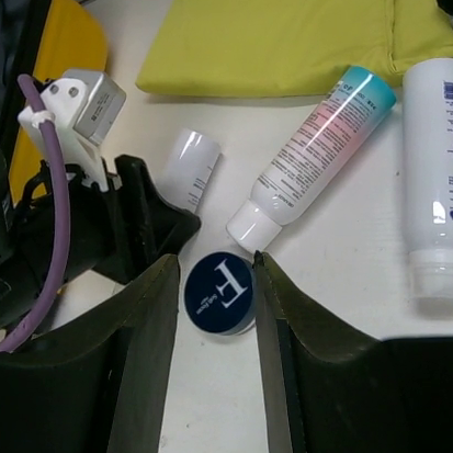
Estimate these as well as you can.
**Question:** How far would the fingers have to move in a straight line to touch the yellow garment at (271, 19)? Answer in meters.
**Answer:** 0.32

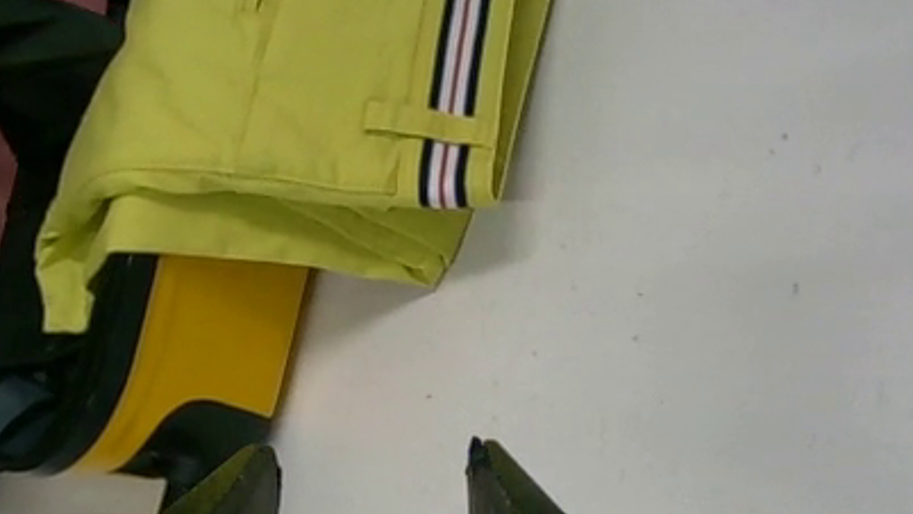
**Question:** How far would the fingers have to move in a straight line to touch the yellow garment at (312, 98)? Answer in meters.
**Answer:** 0.24

